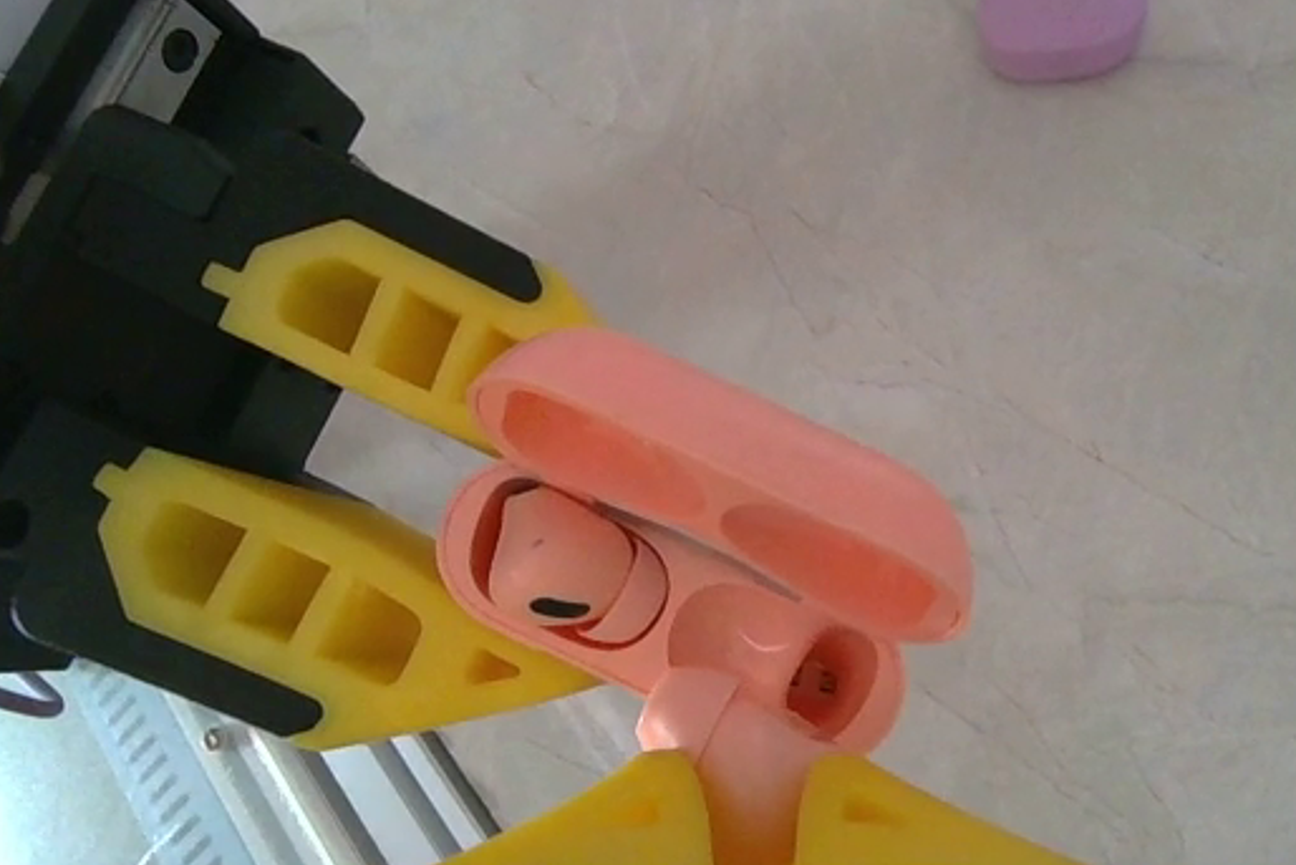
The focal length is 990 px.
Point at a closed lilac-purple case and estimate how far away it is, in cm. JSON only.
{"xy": [1060, 18], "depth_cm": 35.4}
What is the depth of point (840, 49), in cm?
40.7
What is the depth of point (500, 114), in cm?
45.4
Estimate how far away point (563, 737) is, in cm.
37.6
